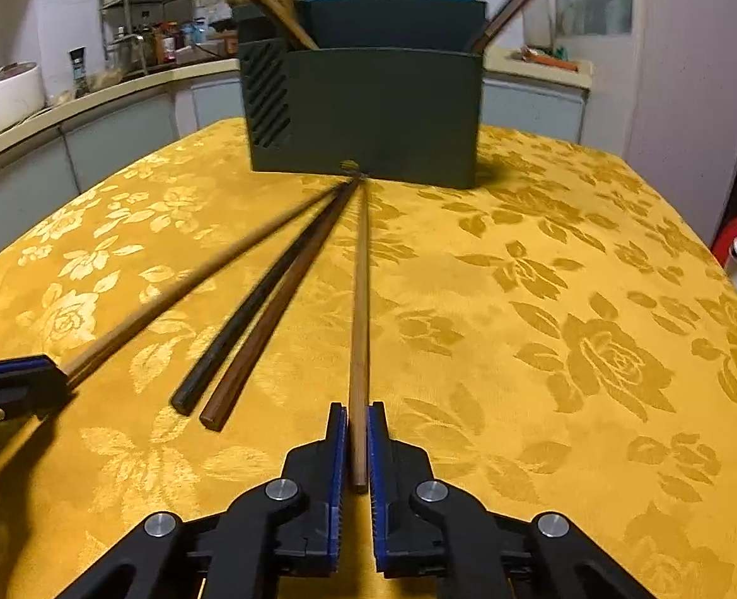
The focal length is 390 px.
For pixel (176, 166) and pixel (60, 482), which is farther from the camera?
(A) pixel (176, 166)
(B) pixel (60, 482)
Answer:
A
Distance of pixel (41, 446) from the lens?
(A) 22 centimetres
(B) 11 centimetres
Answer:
B
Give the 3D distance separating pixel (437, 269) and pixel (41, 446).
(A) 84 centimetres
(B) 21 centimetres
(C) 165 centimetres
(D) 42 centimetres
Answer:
B
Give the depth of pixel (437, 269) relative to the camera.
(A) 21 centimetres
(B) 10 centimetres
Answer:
A
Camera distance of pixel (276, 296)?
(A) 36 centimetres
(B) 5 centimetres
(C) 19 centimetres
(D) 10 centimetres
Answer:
C
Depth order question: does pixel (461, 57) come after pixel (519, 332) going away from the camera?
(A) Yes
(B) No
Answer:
A
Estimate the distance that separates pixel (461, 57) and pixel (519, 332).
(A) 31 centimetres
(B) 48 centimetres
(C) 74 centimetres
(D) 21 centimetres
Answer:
D
